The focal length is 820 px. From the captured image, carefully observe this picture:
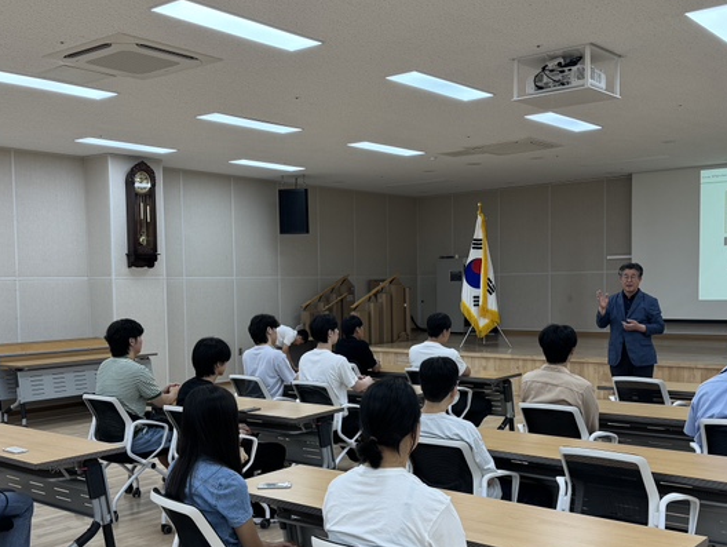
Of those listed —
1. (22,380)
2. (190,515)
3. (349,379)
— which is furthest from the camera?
(22,380)

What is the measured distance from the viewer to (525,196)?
570 inches

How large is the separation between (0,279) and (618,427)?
7354 mm

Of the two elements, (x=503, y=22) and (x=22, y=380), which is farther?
(x=22, y=380)

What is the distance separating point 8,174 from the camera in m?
9.46

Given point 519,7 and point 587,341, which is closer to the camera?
point 519,7

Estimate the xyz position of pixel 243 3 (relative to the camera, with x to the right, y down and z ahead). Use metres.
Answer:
(-0.67, -1.49, 4.61)

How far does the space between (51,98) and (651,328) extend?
5.37 metres

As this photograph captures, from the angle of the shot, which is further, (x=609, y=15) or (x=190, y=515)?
(x=609, y=15)

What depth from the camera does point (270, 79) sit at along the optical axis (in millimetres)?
6301

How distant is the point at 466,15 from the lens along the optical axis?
4917 mm

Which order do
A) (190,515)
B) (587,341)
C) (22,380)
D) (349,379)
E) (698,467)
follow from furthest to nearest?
1. (587,341)
2. (22,380)
3. (349,379)
4. (698,467)
5. (190,515)

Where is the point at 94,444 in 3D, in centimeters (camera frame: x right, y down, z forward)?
(-138, 87, 411)

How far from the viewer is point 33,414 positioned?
952cm

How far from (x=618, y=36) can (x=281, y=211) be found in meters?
7.56

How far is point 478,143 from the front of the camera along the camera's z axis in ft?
31.2

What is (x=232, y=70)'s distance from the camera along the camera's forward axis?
6.03 meters

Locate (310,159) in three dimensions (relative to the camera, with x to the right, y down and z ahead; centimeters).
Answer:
(-68, -145, 1056)

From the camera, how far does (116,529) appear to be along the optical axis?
4.92 metres

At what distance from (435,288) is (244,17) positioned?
10886 mm

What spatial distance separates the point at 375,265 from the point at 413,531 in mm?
12644

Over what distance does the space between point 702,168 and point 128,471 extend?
30.9ft

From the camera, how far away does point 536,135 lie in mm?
9173
